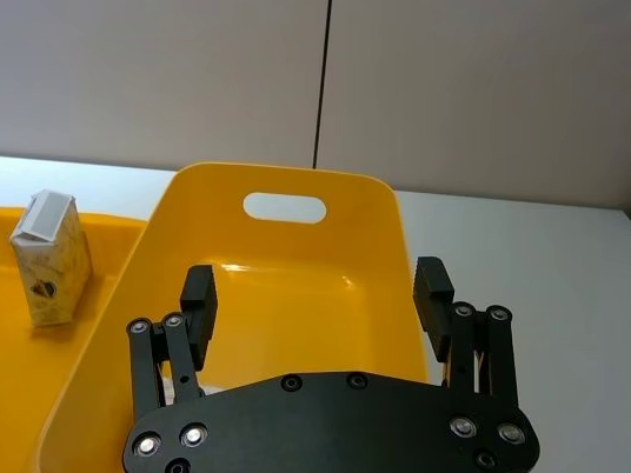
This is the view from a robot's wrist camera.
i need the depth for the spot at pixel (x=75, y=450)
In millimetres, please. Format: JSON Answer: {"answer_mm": 235}
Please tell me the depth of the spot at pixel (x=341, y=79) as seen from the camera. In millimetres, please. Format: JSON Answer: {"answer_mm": 498}
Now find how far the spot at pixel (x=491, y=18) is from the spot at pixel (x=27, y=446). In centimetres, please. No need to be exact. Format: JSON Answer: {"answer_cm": 54}
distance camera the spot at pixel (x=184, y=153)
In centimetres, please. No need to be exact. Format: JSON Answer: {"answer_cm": 58}
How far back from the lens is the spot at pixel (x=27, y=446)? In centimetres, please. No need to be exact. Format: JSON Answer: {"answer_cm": 32}
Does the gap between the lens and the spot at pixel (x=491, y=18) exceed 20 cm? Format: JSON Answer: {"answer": true}
